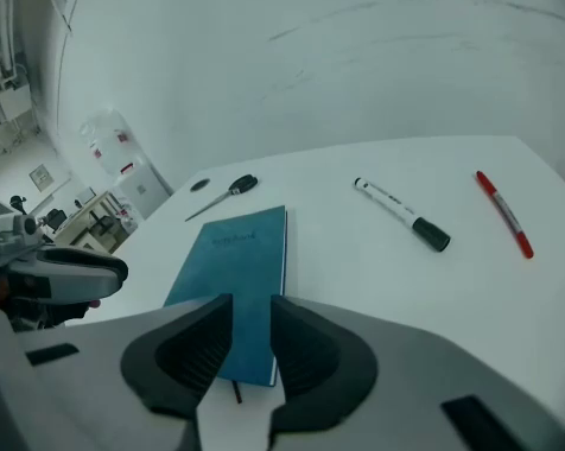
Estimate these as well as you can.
* **depth reading for point (404, 274):** 16 cm
* **depth at point (249, 265):** 20 cm
* **measured depth of point (386, 69):** 36 cm
* **foreground pick, point (83, 158) vs point (280, 115):** point (280, 115)
* **depth to point (376, 122):** 48 cm
* **distance camera to point (95, 303):** 13 cm
* **point (95, 303) to point (83, 158) straight line:** 313 cm
